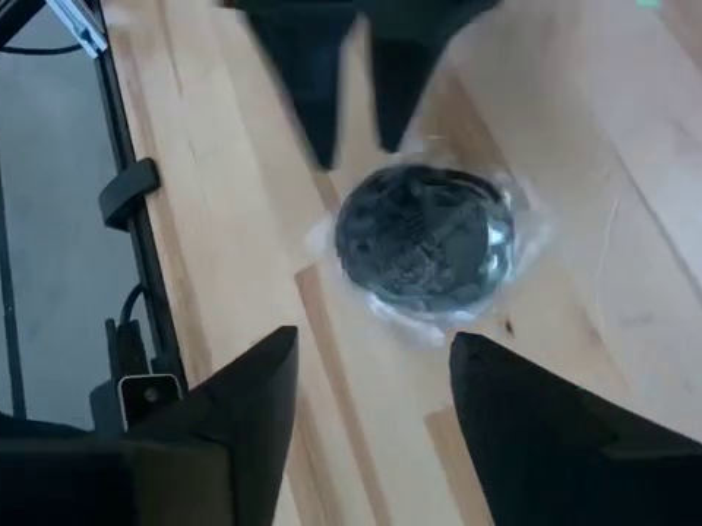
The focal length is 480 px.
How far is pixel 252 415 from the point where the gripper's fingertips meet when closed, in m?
0.05

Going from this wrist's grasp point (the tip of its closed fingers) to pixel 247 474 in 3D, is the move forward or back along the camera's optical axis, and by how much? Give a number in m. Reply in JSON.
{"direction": "back", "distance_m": 0.043}

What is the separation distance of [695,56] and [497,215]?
0.11 meters

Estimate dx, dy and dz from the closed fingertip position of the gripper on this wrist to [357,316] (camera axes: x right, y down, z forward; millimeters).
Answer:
(-2, 10, 151)

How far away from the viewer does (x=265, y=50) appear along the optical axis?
18.4 cm

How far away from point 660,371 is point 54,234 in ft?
6.28

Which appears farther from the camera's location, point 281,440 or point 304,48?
point 304,48

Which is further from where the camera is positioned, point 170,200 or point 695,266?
point 170,200

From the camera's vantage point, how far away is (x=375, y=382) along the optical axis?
250mm

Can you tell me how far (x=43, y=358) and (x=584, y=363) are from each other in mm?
1832

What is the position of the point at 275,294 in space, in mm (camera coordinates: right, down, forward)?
(-46, 19, 285)

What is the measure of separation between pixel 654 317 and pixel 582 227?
4.9 cm

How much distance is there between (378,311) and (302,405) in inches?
2.72

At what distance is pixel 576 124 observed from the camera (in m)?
0.23

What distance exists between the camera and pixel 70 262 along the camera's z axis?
63.63 inches

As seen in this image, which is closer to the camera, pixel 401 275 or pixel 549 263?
pixel 549 263

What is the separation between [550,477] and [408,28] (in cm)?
19.0

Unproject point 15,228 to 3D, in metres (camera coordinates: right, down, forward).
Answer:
(-1.315, -0.135, 1.780)

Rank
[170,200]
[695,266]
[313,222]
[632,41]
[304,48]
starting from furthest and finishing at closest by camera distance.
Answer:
[170,200] → [313,222] → [632,41] → [695,266] → [304,48]

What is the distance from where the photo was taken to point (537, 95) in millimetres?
242

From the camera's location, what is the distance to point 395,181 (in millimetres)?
260

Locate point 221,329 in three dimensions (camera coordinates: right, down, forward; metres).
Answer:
(-0.082, 0.042, 0.297)

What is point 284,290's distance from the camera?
0.928ft

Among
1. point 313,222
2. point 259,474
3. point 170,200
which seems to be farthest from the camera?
point 170,200

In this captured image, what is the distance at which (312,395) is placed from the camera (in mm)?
264

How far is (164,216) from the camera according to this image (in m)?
0.33

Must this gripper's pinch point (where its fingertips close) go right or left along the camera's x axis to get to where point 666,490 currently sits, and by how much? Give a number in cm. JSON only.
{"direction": "right", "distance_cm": 2.5}
